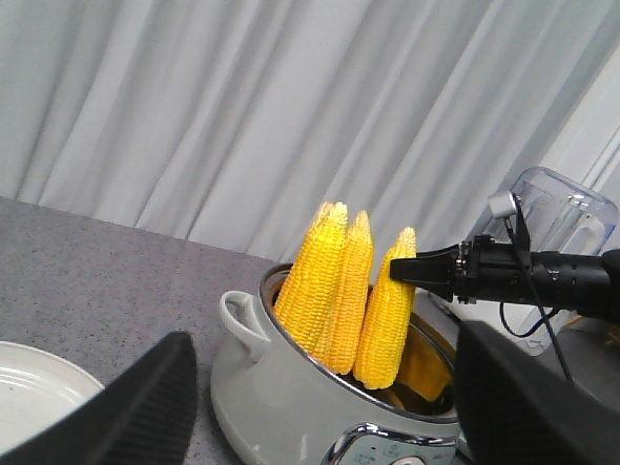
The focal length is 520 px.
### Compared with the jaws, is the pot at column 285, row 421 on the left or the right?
The pot at column 285, row 421? left.

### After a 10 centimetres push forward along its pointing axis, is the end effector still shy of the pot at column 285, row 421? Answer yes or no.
Yes

